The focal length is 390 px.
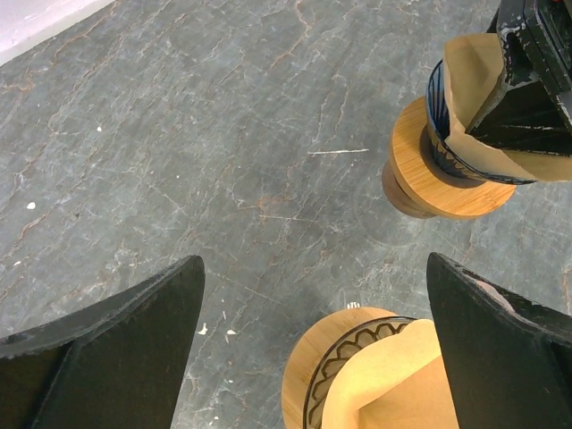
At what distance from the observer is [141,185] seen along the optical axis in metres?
0.400

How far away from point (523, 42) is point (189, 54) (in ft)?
1.233

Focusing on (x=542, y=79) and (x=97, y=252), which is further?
(x=97, y=252)

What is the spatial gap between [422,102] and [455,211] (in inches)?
3.39

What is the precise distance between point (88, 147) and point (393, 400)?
0.368 m

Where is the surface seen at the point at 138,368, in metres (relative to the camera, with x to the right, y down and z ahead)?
(-0.036, 0.038, 0.098)

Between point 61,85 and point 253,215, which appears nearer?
point 253,215

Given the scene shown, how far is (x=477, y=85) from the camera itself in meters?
0.222

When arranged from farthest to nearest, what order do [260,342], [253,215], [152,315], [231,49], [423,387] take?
[231,49]
[253,215]
[260,342]
[423,387]
[152,315]

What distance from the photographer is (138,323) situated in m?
0.097

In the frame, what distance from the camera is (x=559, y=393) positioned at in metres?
0.063

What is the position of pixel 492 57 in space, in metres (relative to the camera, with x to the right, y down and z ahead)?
(0.122, -0.092, 0.217)

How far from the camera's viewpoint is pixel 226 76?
446 mm

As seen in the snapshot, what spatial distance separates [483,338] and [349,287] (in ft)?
0.961

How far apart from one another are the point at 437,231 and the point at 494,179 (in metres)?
0.186

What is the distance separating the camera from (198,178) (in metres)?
0.407

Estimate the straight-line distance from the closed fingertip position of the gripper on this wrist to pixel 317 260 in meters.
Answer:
0.243

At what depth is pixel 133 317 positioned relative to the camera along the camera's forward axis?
9.5cm

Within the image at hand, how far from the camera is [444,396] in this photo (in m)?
0.216

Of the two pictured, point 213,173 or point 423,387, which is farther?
point 213,173

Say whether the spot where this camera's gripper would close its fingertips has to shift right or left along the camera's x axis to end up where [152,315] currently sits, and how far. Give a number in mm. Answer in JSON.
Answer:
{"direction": "left", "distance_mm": 46}

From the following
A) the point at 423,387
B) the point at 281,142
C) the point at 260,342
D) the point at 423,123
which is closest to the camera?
the point at 423,387

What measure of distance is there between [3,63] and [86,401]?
0.480 m

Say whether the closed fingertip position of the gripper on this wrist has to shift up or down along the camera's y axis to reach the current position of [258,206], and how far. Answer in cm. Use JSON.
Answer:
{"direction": "up", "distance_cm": 2.7}

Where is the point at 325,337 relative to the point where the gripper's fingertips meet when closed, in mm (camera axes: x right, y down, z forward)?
(18, 69, 126)

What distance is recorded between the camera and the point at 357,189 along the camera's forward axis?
0.415m

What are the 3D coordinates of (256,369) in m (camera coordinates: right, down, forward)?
(-0.026, 0.141, 0.355)
